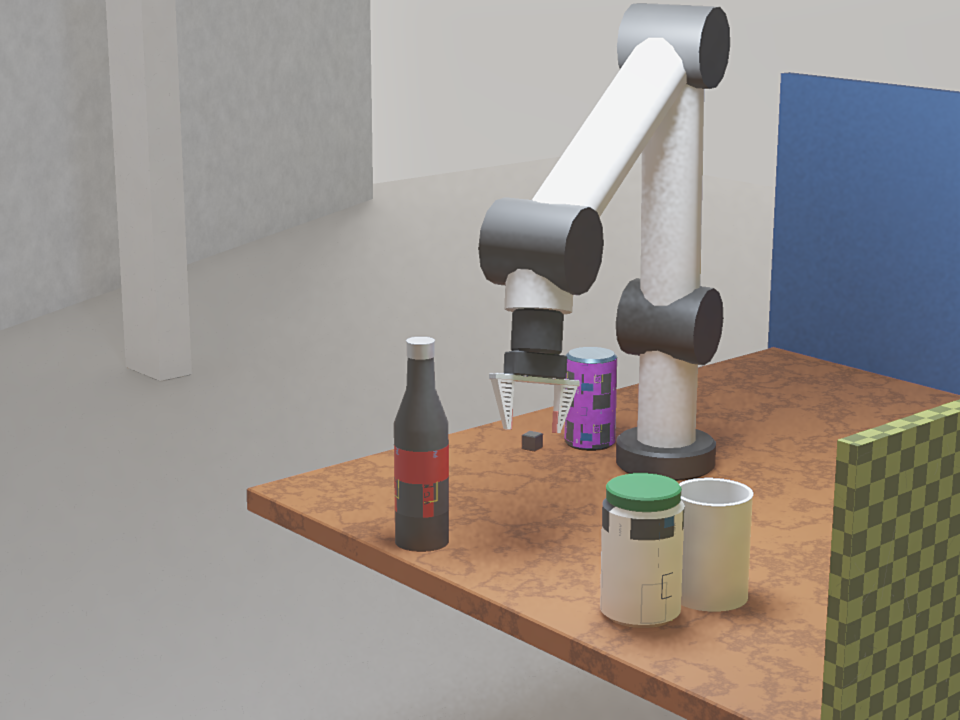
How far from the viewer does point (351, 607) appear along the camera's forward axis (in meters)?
3.264

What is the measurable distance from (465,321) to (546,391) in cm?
75.5

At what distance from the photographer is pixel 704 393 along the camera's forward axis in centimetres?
250.0

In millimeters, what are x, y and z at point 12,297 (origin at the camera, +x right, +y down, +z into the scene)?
(-1381, -185, 5210)

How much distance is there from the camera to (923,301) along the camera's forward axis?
2.512m

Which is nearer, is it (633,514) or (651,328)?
(633,514)

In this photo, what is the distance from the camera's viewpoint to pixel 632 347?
7.039ft

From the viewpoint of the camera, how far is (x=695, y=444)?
217.1cm

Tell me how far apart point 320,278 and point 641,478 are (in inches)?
163.53

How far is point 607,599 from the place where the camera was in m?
1.742

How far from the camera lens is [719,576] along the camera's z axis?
1.764 meters

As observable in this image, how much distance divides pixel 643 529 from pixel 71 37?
4.038 m

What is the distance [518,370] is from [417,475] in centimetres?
16.5

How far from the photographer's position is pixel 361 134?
7046mm

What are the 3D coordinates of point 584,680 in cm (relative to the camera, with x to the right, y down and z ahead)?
(17.6, 54.1, 297.6)

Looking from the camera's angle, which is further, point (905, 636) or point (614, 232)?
point (614, 232)

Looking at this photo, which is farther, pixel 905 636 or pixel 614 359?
pixel 614 359
